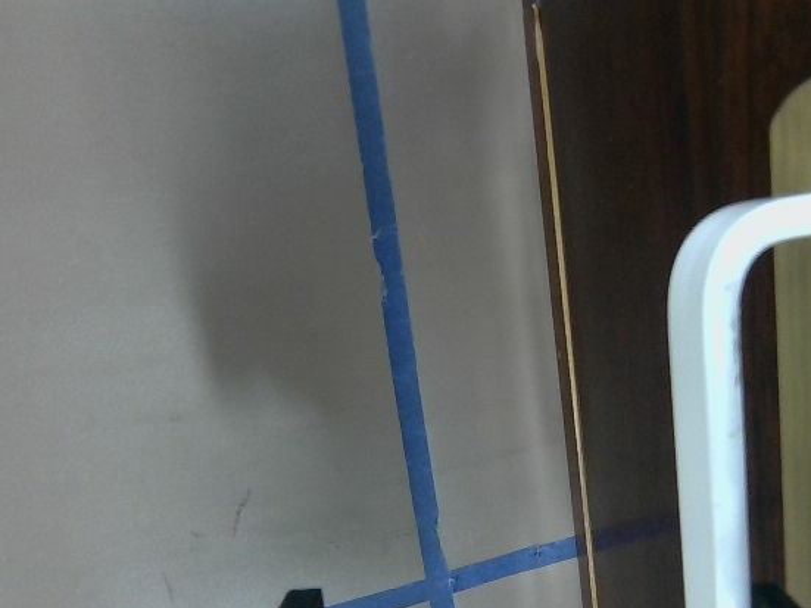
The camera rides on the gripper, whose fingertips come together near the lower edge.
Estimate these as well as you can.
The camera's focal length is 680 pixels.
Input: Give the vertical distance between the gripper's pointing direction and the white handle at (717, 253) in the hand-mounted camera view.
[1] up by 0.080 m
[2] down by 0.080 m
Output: 1
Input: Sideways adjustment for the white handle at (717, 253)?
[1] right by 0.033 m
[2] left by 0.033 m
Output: 1
